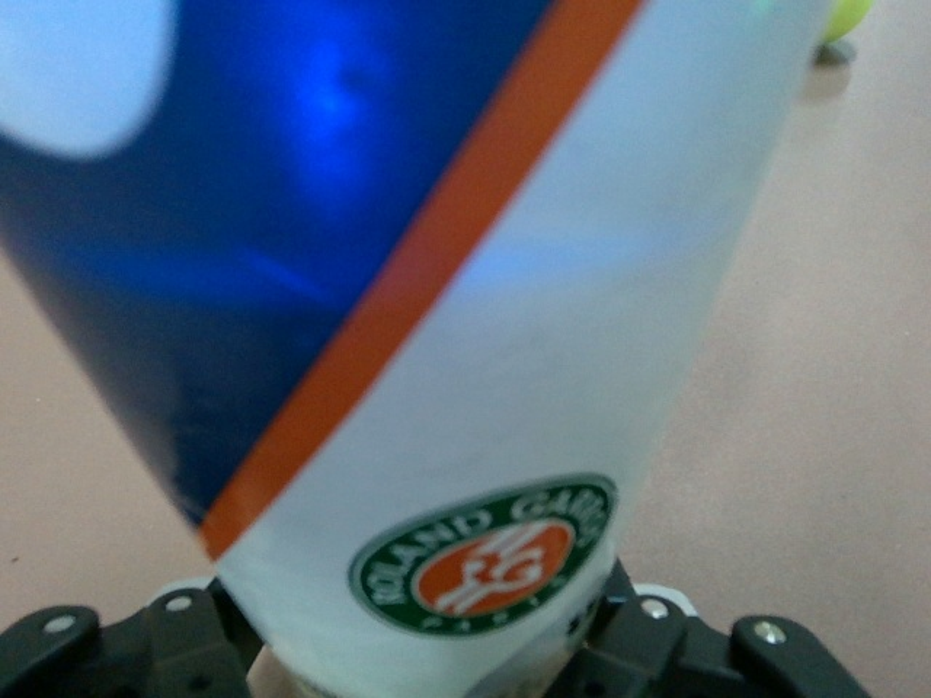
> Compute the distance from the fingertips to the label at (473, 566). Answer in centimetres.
approx. 11.1 cm
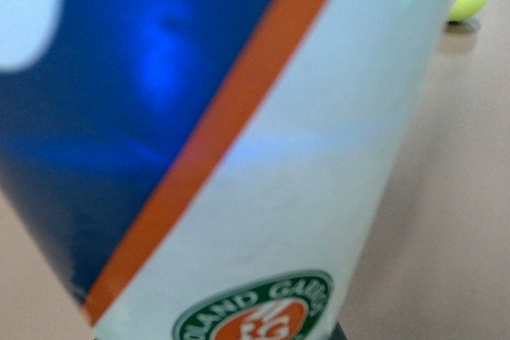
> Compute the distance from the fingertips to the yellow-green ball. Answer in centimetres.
approx. 44.6 cm
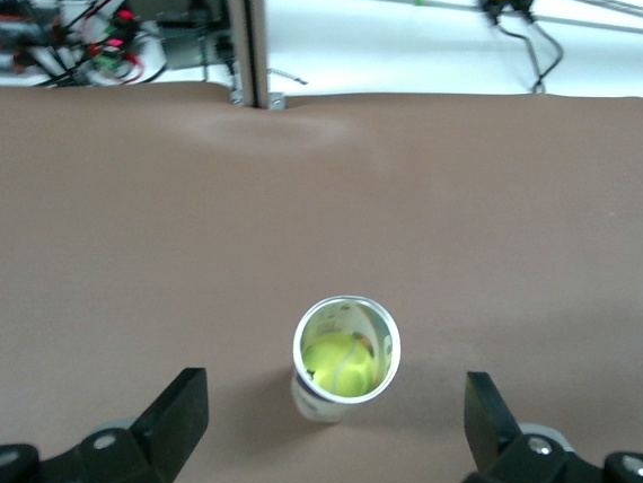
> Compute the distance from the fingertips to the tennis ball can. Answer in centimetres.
approx. 21.9 cm
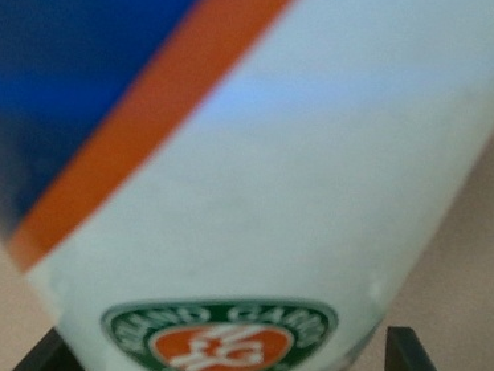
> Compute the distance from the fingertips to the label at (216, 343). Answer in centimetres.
approx. 9.1 cm
